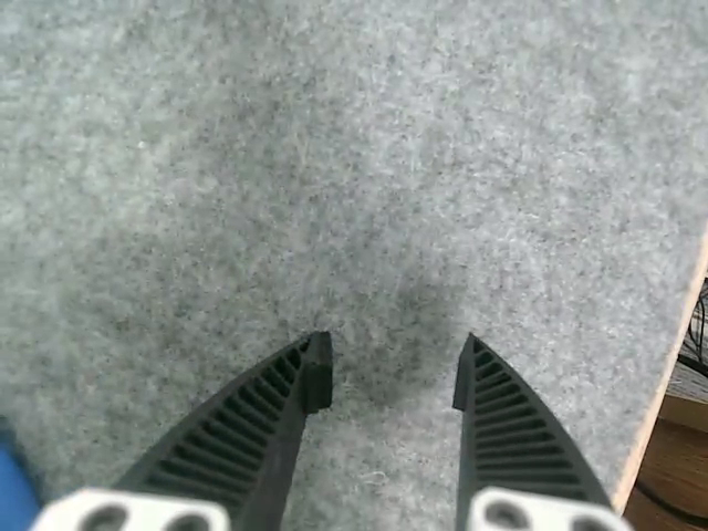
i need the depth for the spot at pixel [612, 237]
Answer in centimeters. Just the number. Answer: 14.4
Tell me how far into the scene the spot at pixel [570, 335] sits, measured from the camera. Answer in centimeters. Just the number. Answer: 14.0
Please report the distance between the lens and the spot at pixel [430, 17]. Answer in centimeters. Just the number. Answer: 14.7
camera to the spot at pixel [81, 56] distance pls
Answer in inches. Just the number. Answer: 5.5
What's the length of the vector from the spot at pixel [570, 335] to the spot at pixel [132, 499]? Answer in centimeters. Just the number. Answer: 11.4
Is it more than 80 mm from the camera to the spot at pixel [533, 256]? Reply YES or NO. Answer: YES
